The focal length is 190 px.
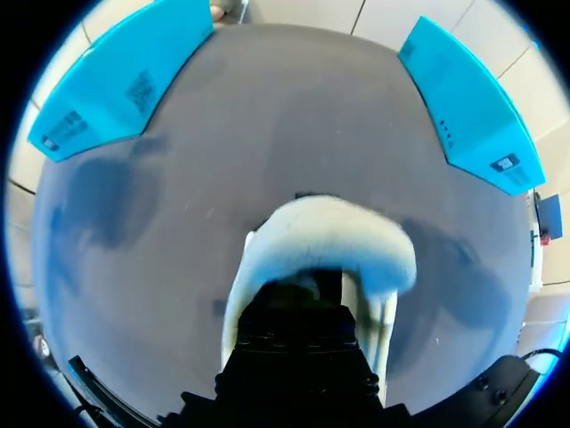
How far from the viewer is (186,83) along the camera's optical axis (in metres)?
0.173

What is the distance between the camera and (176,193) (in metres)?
0.148

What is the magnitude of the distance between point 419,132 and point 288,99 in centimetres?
18.1

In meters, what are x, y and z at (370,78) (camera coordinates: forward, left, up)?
(0.211, -0.111, 0.216)

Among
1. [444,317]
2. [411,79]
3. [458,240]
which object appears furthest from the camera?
[411,79]

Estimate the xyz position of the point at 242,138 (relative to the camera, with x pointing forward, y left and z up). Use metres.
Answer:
(0.165, 0.053, 0.078)

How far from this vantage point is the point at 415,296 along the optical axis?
0.158 meters

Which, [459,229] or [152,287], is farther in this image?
[459,229]

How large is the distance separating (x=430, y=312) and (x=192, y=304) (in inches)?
9.80

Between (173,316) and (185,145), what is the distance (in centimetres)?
16.7

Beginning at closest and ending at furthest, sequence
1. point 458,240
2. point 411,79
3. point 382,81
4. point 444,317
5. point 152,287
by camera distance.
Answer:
point 152,287
point 444,317
point 458,240
point 382,81
point 411,79

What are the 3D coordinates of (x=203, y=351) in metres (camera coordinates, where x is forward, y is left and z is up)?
(0.125, 0.087, -0.122)

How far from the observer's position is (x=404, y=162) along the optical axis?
7.26 inches

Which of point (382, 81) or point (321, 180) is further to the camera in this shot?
point (382, 81)

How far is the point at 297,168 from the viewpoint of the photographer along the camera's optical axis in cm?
16.5

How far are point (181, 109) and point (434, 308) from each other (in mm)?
382

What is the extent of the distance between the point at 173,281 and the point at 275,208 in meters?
0.115

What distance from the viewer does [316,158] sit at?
0.557 ft

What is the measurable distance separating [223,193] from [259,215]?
0.039m

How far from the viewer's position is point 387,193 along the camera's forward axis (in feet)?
0.569

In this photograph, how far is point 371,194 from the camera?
170mm

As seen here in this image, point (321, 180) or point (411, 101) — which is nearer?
point (321, 180)

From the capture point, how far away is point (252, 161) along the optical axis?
0.161 m
